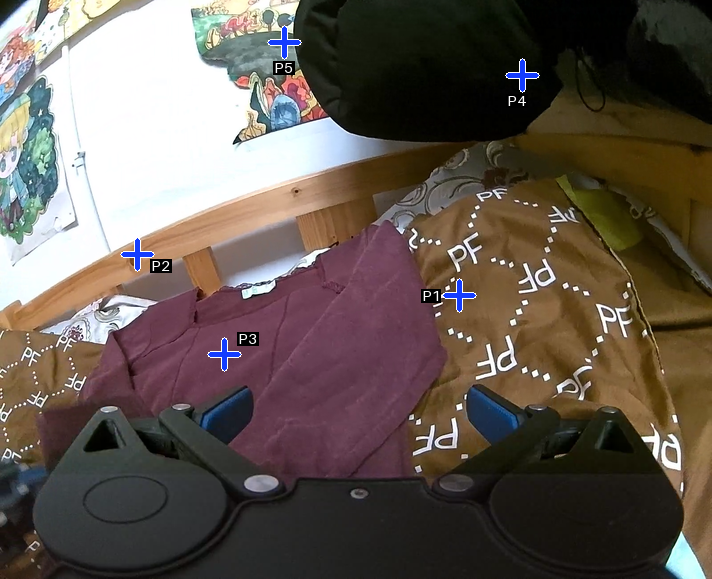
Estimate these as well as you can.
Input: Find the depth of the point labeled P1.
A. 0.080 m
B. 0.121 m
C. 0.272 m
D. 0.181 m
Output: C
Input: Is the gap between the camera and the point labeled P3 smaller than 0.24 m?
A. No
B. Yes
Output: A
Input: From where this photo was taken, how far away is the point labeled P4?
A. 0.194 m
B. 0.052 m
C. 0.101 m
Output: A
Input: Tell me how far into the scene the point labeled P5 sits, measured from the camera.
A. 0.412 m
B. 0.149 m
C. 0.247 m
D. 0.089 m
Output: A
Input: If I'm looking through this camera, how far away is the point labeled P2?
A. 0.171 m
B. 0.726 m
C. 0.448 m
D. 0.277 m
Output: C
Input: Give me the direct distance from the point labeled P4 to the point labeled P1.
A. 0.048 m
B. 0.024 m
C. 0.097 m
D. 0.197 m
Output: D
